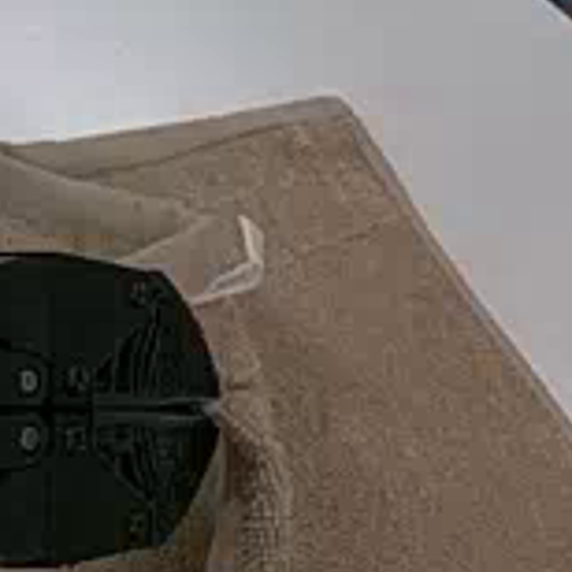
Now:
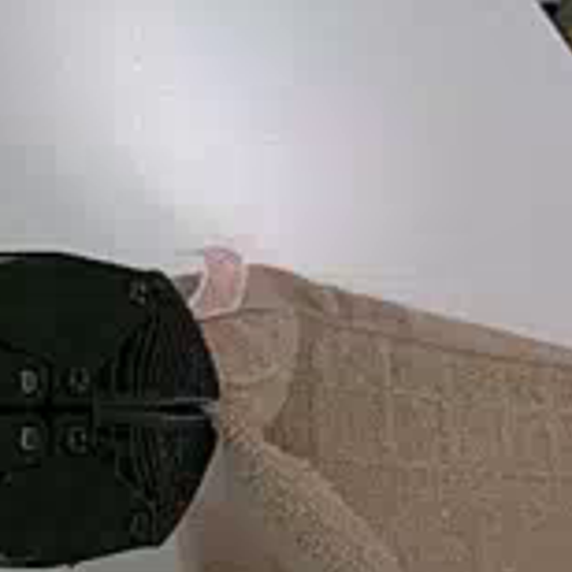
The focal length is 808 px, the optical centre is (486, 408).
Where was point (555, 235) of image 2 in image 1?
[397, 38]
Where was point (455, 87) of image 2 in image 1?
out of view
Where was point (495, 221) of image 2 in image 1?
[322, 34]
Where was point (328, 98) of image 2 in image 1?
out of view
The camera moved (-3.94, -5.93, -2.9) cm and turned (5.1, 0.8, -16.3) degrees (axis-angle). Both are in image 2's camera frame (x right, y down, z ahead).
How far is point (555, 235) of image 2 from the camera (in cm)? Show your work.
Match in image 1: (397, 38)
Lens distortion: small
With the camera's turn undone = (397, 38) rotated by (-5.1, -0.8, 16.3) degrees = (483, 110)
Disparity in y = 110 − 235 = -125 px
Pixels from centre = 110 − 408 = -298 px
Depth = (focal length × move down − pixels from centre × move ahead) / disparity = (808 × (-5.93) − (-298) × (-2.9)) / (-125) = (-4791.44 − 864.2) / (-125) = -5655.64 / (-125) = 45.2 cm
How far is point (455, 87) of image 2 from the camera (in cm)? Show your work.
Match in image 1: out of view, so can't triangulate
Depth ≈ 43.5 cm
